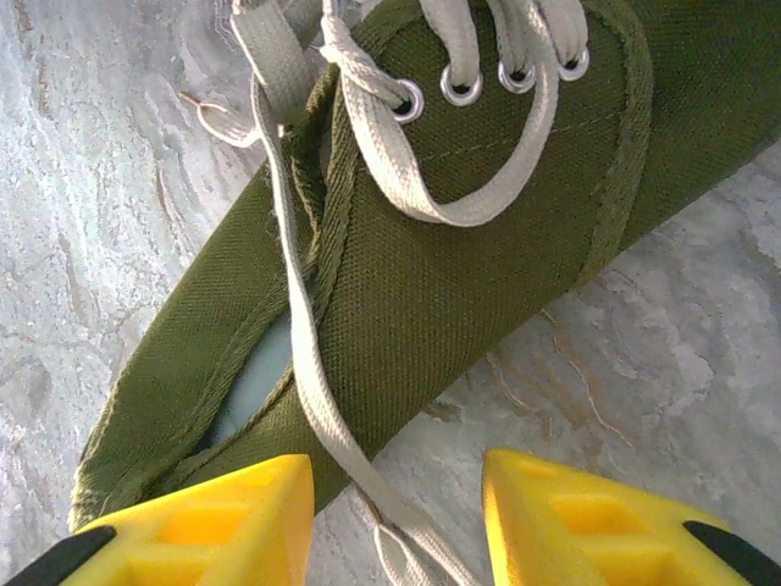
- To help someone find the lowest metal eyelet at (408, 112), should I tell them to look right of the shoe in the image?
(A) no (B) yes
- A
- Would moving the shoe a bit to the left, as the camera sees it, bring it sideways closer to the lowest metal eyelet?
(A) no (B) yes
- B
